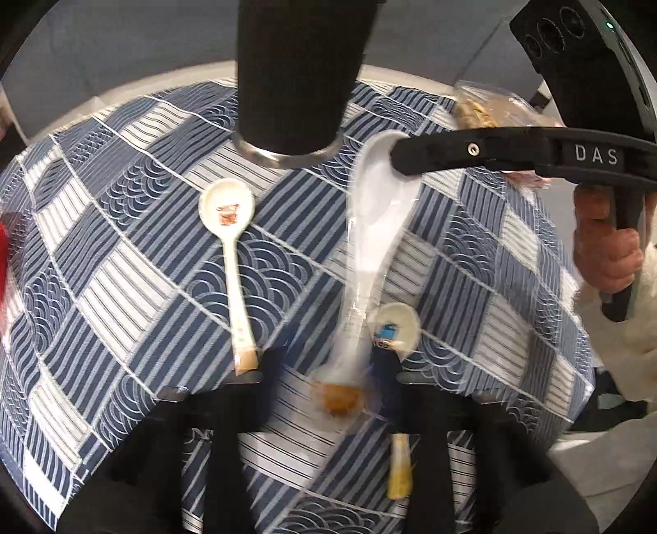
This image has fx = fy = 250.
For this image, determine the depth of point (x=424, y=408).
6.4 cm.
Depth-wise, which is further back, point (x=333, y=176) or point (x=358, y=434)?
Point (x=333, y=176).
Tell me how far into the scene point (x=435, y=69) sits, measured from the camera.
33.5 cm.
